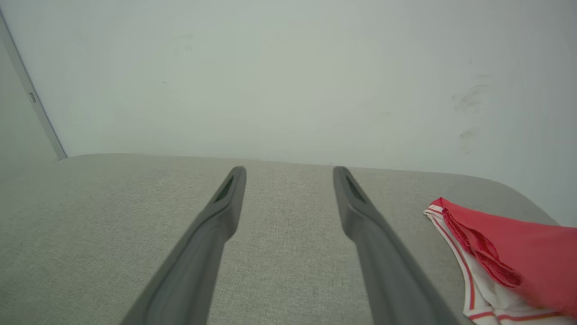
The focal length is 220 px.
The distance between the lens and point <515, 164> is 0.566 metres.
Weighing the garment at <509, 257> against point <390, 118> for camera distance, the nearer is the garment at <509, 257>.
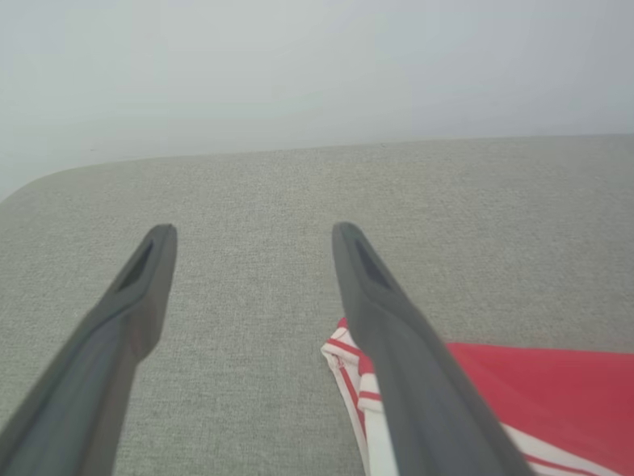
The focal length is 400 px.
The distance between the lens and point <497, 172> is 0.408 metres.
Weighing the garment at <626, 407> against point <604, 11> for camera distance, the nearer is the garment at <626, 407>.
